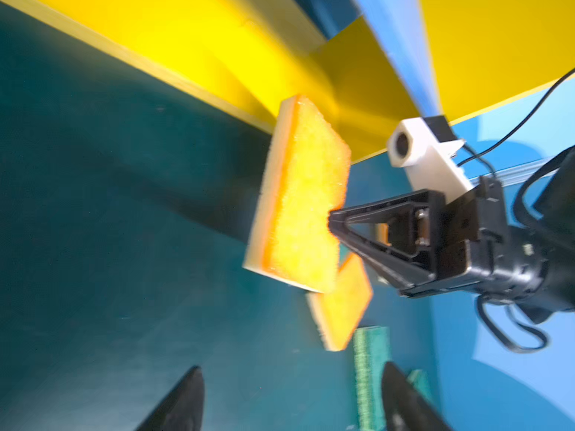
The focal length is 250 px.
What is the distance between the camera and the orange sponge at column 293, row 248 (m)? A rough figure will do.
~0.16 m
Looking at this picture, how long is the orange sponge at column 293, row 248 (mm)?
~114 mm
